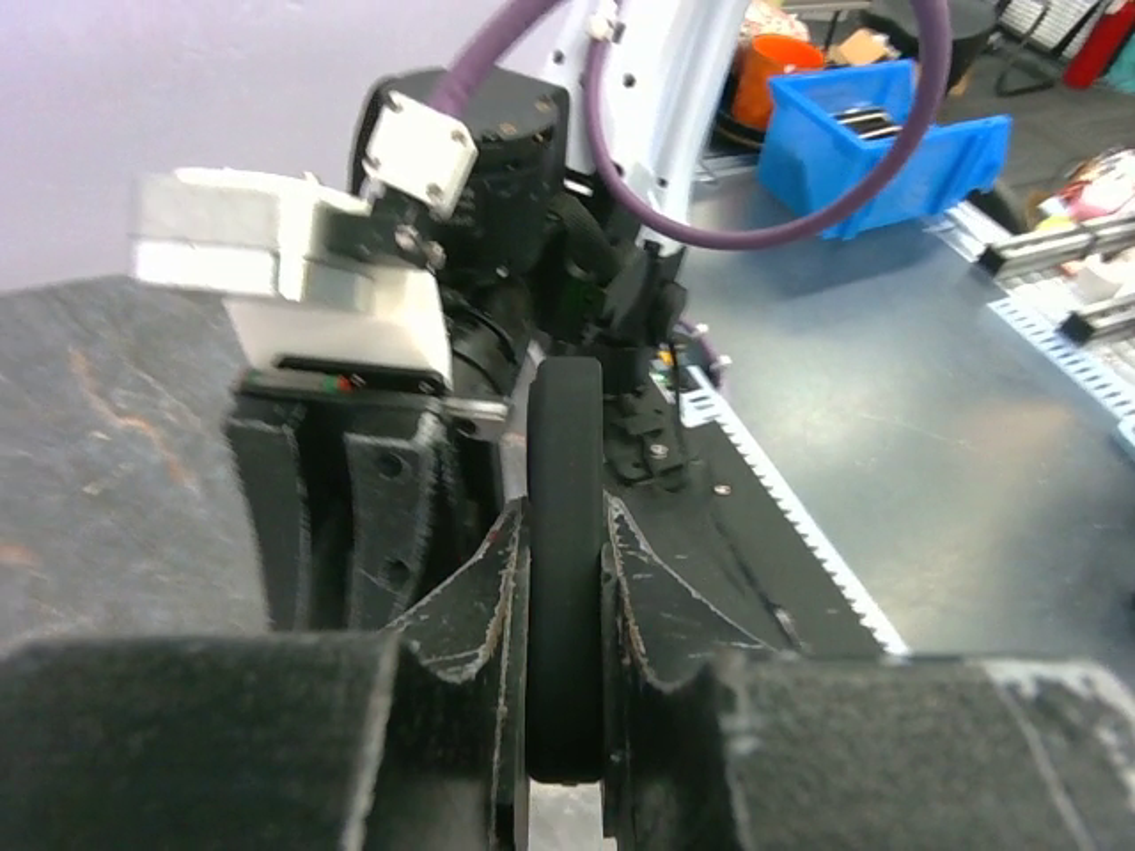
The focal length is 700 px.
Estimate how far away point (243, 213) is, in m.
0.141
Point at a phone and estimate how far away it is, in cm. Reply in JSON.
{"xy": [566, 442], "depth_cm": 11.8}
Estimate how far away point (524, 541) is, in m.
0.117
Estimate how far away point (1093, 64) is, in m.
3.070
